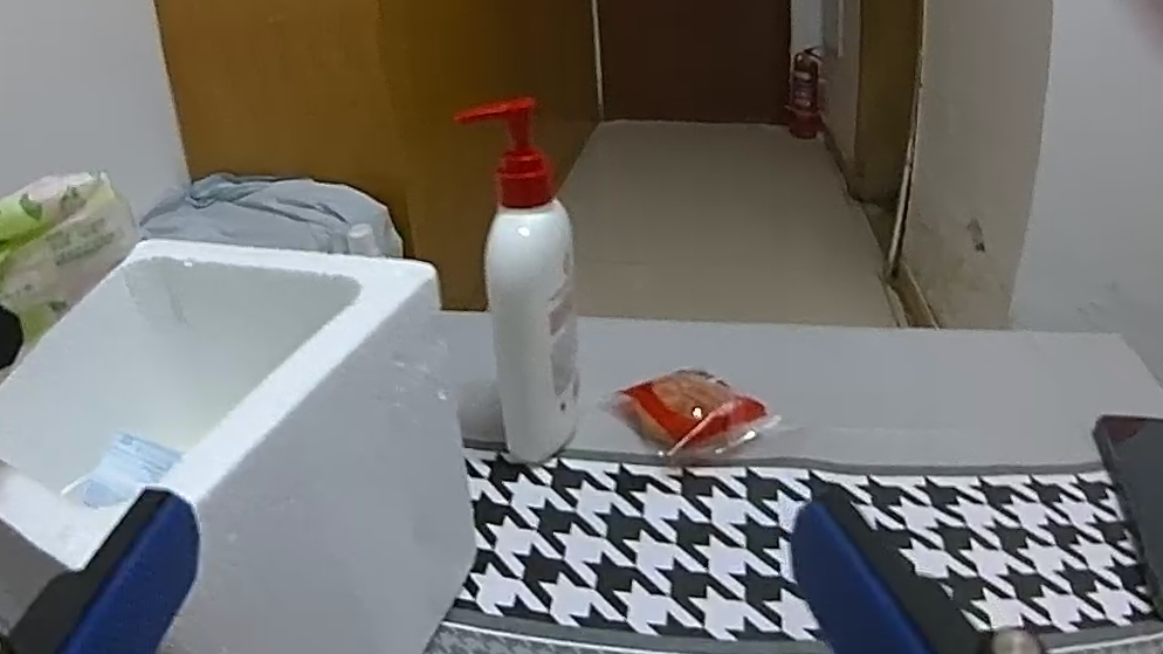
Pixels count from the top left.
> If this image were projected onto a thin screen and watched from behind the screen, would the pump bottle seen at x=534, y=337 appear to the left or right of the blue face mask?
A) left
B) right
A) left
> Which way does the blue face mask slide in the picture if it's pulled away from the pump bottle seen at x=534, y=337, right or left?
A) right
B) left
B) left
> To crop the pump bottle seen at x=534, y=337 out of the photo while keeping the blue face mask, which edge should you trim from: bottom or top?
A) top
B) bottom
A) top
